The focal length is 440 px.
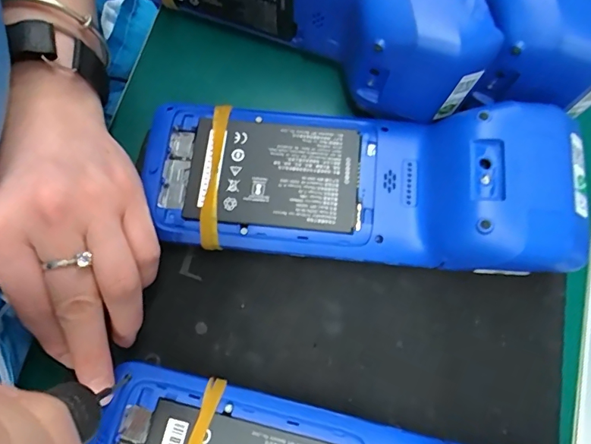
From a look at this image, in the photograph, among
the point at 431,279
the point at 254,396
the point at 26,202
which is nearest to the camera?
the point at 26,202

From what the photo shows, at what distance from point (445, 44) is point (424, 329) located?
144 millimetres

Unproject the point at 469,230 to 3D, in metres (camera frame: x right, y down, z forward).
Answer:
(0.079, 0.004, 0.197)

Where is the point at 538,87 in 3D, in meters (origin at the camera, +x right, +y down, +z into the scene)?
(0.125, -0.069, 0.220)

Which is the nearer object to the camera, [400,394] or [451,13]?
[451,13]

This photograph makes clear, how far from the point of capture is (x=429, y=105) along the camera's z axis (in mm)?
234

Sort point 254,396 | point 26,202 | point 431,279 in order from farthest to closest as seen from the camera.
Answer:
point 431,279
point 254,396
point 26,202

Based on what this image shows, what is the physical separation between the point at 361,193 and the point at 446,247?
0.166 feet

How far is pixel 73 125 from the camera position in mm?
218

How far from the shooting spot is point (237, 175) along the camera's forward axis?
0.233 m

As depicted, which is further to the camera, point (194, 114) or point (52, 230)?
point (194, 114)

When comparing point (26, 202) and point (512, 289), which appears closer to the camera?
point (26, 202)

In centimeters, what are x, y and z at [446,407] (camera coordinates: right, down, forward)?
(7.6, 9.3, 22.2)

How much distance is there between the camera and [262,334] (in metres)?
0.234

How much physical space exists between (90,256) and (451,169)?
0.172 metres

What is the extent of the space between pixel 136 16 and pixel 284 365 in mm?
263

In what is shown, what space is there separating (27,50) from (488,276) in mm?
258

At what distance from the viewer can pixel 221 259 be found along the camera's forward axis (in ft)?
0.792

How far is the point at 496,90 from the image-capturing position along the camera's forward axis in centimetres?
23.8

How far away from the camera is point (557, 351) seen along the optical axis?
0.231 m

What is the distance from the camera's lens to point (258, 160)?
9.26 inches

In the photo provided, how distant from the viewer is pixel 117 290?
19.4 centimetres

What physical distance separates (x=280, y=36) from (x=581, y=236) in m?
0.201
